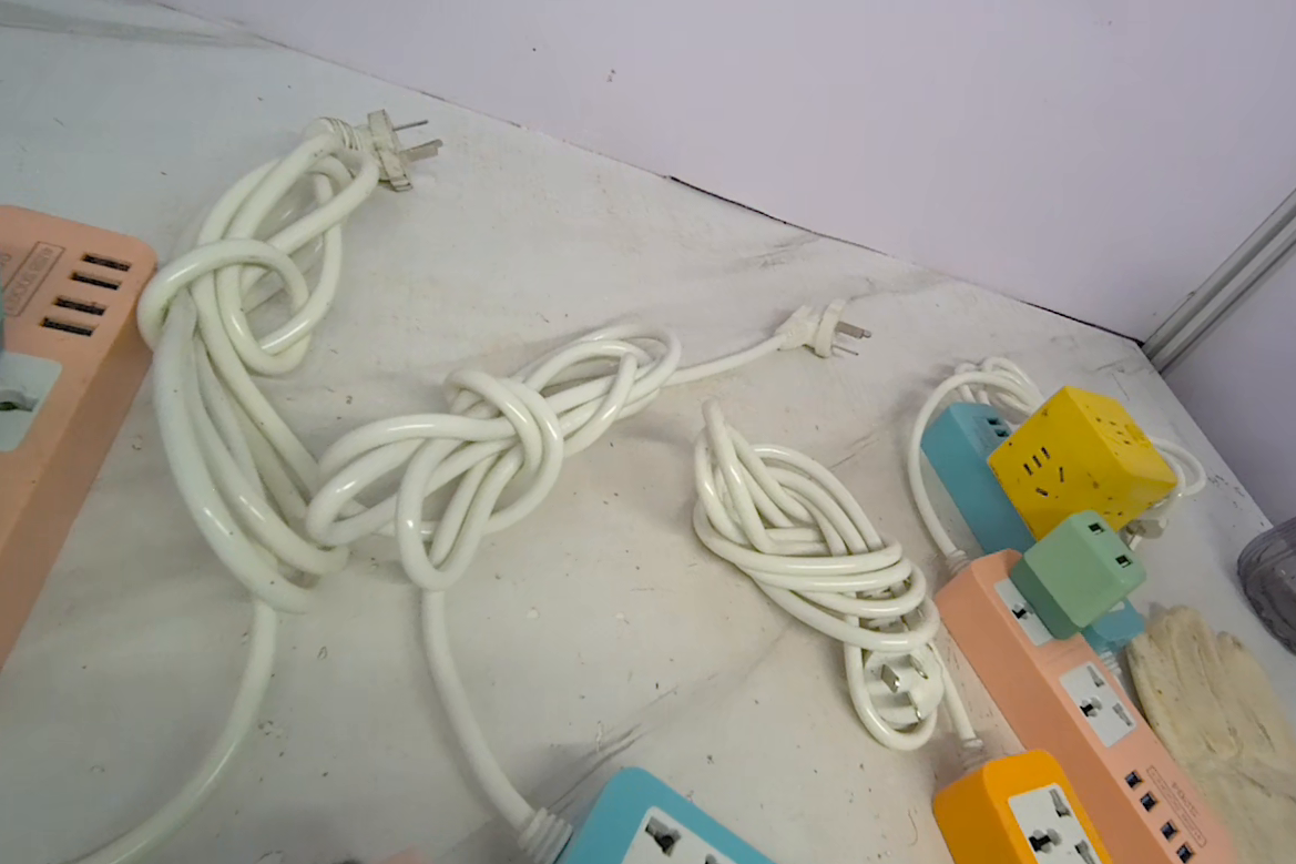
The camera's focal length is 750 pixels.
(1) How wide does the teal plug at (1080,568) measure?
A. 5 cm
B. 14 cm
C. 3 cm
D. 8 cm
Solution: A
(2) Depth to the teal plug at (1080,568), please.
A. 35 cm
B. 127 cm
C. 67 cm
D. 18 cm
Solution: A
